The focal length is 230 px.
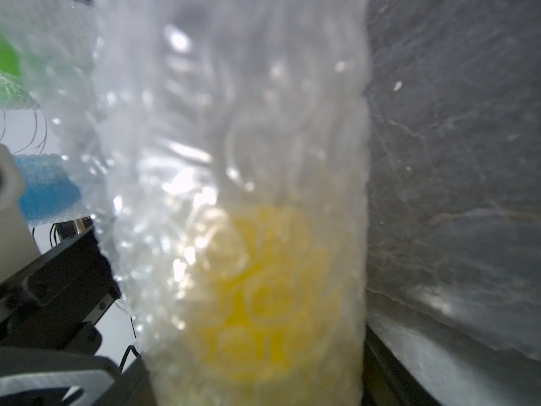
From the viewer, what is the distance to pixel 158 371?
0.061 meters

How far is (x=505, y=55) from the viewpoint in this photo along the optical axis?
0.064 meters

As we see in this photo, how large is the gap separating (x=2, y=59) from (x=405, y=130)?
0.360 meters

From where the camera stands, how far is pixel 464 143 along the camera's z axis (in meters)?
0.074

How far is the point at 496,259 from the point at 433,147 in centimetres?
3.9

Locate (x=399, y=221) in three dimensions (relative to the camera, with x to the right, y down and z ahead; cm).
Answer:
(5.2, 0.7, 9.2)

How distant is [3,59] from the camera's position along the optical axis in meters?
0.218

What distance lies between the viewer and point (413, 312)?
0.096m

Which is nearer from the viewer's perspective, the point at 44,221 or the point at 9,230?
the point at 9,230

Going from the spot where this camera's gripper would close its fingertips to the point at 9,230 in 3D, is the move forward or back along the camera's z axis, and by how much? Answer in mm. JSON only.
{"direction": "forward", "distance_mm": 31}

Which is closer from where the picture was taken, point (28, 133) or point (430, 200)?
point (430, 200)

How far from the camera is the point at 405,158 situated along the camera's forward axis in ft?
0.283

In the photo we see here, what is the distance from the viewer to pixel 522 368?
75 millimetres

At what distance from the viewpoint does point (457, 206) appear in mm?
79

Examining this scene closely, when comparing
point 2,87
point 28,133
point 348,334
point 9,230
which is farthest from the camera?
point 28,133

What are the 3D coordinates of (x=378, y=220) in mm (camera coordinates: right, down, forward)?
(46, 7, 98)

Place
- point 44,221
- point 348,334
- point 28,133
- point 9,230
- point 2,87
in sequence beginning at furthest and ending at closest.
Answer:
1. point 28,133
2. point 44,221
3. point 2,87
4. point 9,230
5. point 348,334

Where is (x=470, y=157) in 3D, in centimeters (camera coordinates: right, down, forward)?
(6.4, -1.3, 7.4)

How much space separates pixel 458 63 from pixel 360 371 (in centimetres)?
9.5

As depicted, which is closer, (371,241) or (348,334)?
(348,334)

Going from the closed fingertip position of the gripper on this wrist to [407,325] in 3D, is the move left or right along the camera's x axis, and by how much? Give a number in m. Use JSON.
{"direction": "right", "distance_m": 0.060}

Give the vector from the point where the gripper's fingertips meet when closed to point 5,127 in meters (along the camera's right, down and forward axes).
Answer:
(-0.561, -0.199, 0.369)

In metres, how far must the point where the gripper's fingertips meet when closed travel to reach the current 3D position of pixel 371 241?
0.058

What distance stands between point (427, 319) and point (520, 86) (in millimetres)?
79

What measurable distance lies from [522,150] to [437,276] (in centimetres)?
4.6

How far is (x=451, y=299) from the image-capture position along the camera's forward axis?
0.085 metres
